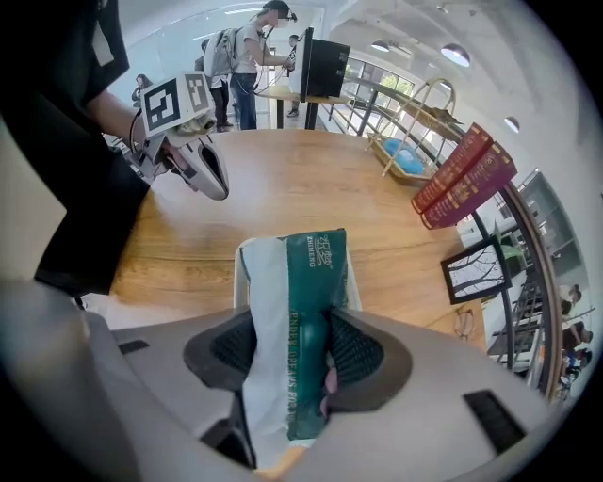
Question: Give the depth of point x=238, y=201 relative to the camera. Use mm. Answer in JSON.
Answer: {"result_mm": 307}

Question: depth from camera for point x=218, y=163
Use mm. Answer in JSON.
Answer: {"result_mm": 203}

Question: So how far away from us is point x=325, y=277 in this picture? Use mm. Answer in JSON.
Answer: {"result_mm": 94}

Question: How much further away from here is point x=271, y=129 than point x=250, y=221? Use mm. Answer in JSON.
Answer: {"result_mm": 202}

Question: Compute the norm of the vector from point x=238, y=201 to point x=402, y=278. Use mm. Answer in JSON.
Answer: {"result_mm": 396}

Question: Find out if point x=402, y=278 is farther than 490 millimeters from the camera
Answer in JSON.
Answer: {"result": false}

